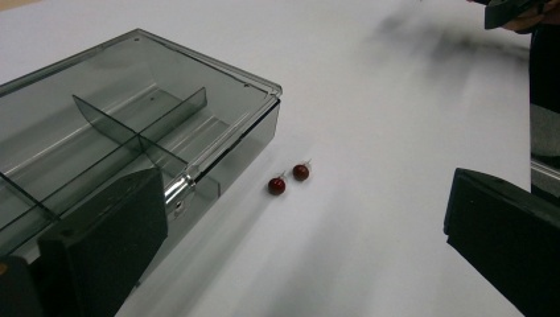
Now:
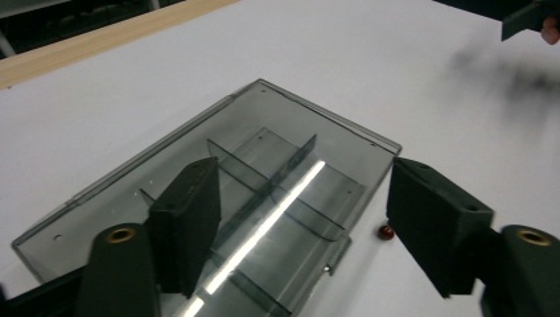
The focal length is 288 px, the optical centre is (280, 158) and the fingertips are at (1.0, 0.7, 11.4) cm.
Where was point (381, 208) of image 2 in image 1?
[277, 164]
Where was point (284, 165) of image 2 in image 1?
[160, 119]
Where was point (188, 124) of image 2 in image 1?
[33, 74]
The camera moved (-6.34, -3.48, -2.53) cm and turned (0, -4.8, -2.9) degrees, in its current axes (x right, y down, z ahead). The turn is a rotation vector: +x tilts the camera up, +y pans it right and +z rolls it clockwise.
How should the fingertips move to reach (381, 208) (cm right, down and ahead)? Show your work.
Match in image 1: (277, 164)
Lens distortion: small
Corrected for the turn = (277, 164) rotated by (0, 4.8, 2.9) degrees = (301, 164)
Disparity in x = 301 - 381 = -80 px
Pixels from centre = 301 - 280 = 21 px
Depth = (focal length × move right - pixels from centre × move ahead) / disparity = (288 × (-6.34) - 21 × (-2.53)) / (-80) = (-1825.92 - (-53.13)) / (-80) = -1772.79 / (-80) = 22.2 cm
Right of the camera = (x - centre x) × depth / focal length = (381 - 280) × 22.2 / 288 = 7.8 cm
Down from the camera = (y - centre y) × depth / focal length = (208 - 158) × 22.2 / 288 = 3.9 cm
Offset = (right, down, depth) - fingertips = (7.8, 3.9, 22.2) - (1.0, 0.7, 11.4) = (6.8, 3.2, 10.8) cm
Would closing now pinch that exact spot? no
